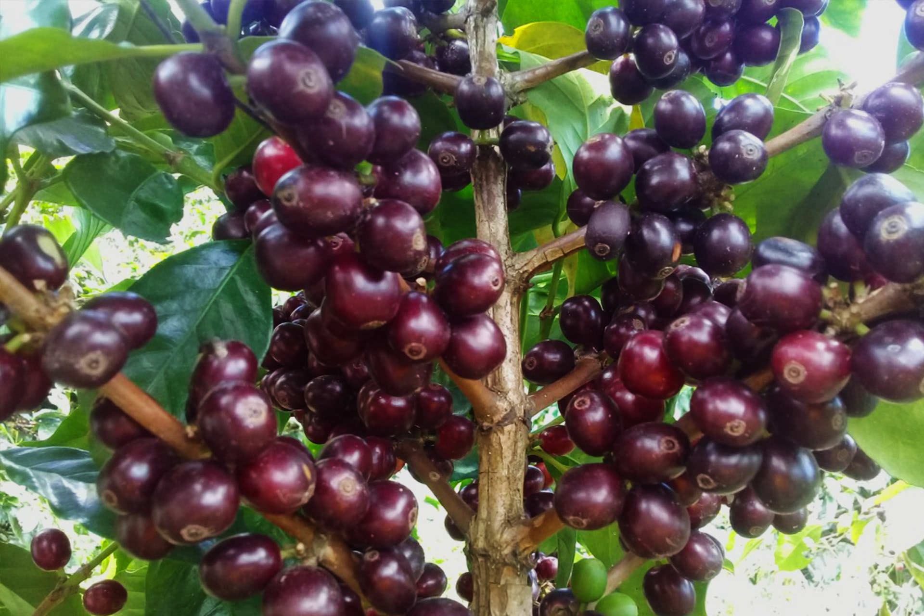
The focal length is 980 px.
How far from the camera would you say the green leaf seen at (198, 314) is in centimetres? Format: JSON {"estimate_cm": 23.4}
Now find how far the coffee cherry seen at (781, 298) is from the green leaf seen at (198, 314). In centimetres, please. Format: JSON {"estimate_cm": 13.3}
Estimate the distance between the camera and pixel (875, 309). In centimetres, please. Format: JSON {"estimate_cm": 18.3}
